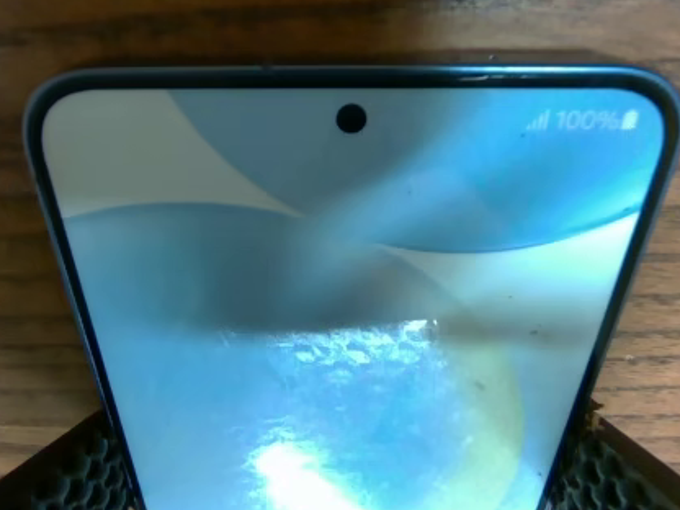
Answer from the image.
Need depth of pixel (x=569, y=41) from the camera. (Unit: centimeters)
6.5 cm.
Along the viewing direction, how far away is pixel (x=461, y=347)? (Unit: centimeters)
8.1 cm.
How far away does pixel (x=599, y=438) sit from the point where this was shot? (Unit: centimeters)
9.1 cm.
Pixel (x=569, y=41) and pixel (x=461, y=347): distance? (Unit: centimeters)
4.4 cm.
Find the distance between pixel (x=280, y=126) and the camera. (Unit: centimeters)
6.5 cm.
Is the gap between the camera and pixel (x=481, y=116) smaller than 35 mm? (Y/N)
N.
